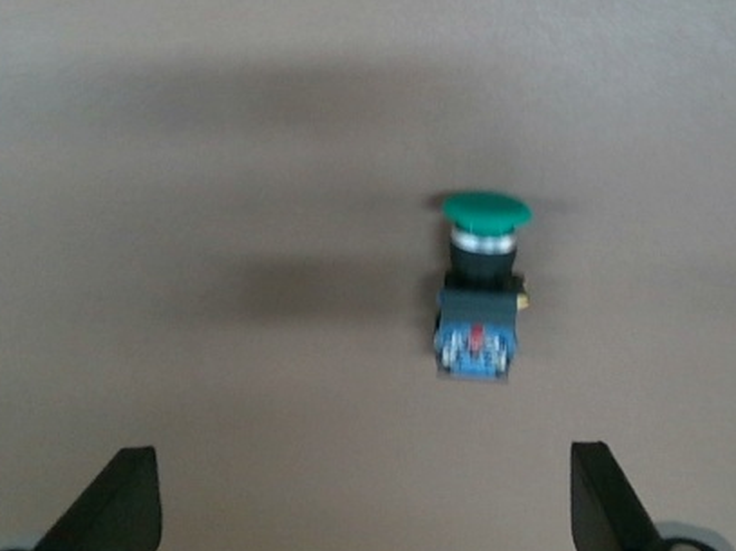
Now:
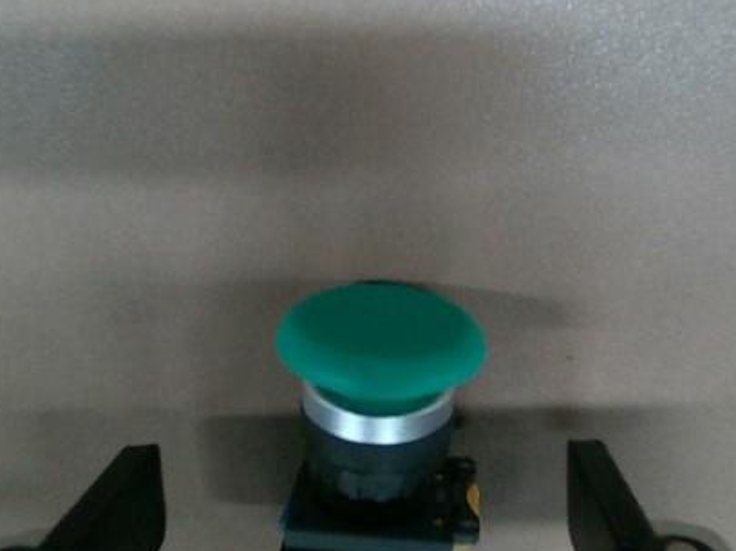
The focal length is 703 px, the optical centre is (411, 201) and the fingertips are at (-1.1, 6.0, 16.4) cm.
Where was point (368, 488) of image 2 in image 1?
[479, 275]
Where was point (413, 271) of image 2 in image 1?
[494, 186]
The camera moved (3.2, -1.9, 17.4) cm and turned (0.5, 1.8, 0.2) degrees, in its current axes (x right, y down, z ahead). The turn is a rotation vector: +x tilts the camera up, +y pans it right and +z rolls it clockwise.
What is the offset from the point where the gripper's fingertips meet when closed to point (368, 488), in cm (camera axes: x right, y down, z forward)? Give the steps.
Match in image 1: (479, 275)
Lens distortion: small
With the camera's turn undone = (479, 275) rotated by (-0.5, -1.8, -0.2) degrees = (457, 281)
Shift in y = 281 − 488 = -207 px
Pixels from centre = 281 − 201 = 80 px
Depth = (focal length × move down − pixels from centre × move ahead) ÷ shift = (703 × (-1.9) − 80 × 17.4) ÷ (-207) = (-1335.7 − 1392) ÷ (-207) = -2727.7 ÷ (-207) = 13.2 cm
Right of the camera = (x − centre x) × depth ÷ focal length = (368 − 411) × 13.2 ÷ 703 = -0.8 cm
Down from the camera = (y − centre y) × depth ÷ focal length = (488 − 201) × 13.2 ÷ 703 = 5.4 cm
From the fingertips = (right, down, depth) − fingertips = (-0.8, 5.4, 13.2) − (-1.1, 6.0, 16.4) = (0.3, -0.6, -3.2) cm
Would closing now pinch that exact spot? maybe
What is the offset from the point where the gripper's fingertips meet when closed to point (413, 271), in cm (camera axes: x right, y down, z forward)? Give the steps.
Match in image 1: (494, 186)
Lens distortion: small
With the camera's turn undone = (494, 186) rotated by (-0.5, -1.8, -0.2) degrees = (472, 192)
Shift in y = 192 − 271 = -79 px
Pixels from centre = 192 − 201 = -9 px
Depth = (focal length × move down − pixels from centre × move ahead) ÷ shift = (703 × (-1.9) − (-9) × 17.4) ÷ (-79) = (-1335.7 − (-156.6)) ÷ (-79) = -1179.1 ÷ (-79) = 14.9 cm
Right of the camera = (x − centre x) × depth ÷ focal length = (413 − 411) × 14.9 ÷ 703 = 0.0 cm
Down from the camera = (y − centre y) × depth ÷ focal length = (271 − 201) × 14.9 ÷ 703 = 1.5 cm
From the fingertips = (right, down, depth) − fingertips = (0.0, 1.5, 14.9) − (-1.1, 6.0, 16.4) = (1.1, -4.5, -1.5) cm
Would closing now pinch that exact spot? no
